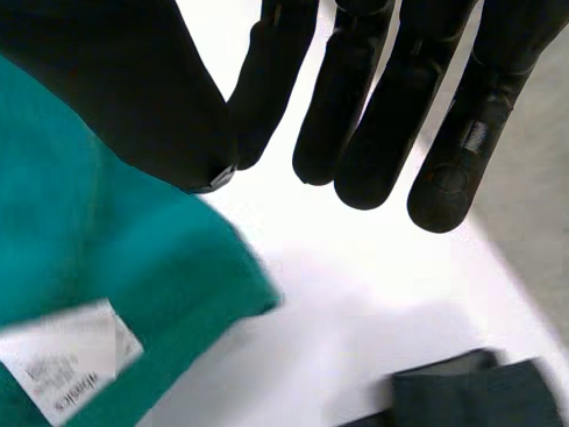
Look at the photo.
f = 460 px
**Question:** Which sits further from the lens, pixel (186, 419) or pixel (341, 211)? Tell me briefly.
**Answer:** My answer is pixel (341, 211).

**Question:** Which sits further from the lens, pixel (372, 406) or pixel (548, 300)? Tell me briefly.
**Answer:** My answer is pixel (548, 300).

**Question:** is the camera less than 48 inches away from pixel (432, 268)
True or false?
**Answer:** True.

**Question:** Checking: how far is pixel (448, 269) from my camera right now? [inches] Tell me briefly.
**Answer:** It's roughly 25.9 inches from the lens.

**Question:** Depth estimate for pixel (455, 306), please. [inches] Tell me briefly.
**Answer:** Estimated at 24.1 inches.

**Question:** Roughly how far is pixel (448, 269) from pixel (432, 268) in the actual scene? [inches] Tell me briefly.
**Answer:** Looks like 1.7 inches.

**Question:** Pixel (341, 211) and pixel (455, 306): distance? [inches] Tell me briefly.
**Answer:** Close to 8.3 inches.

